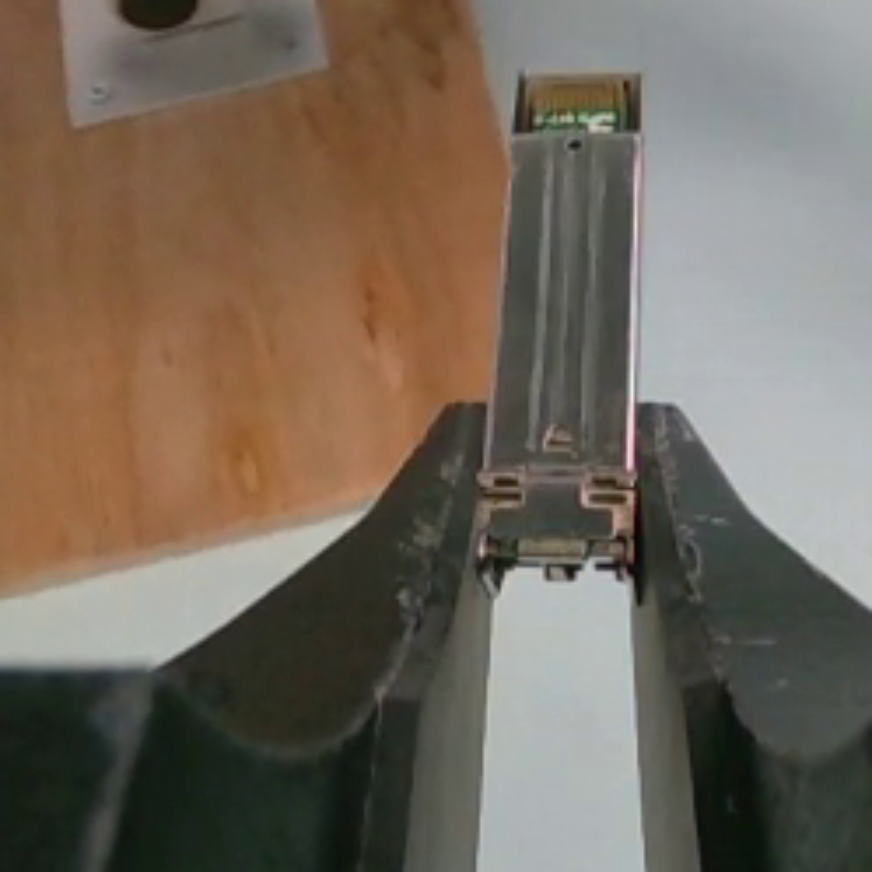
Question: Check whether the small metal bar located at 562,393 measures more than 3 cm from side to side.
Answer: No.

Question: Please tell me how long the small metal bar located at 562,393 is. In cm, please.
Answer: Roughly 5.1 cm at its longest.

Question: Identify whichever of the brown wooden board and the small metal bar located at 562,393 lies farther from the camera.
Answer: The brown wooden board is farther.

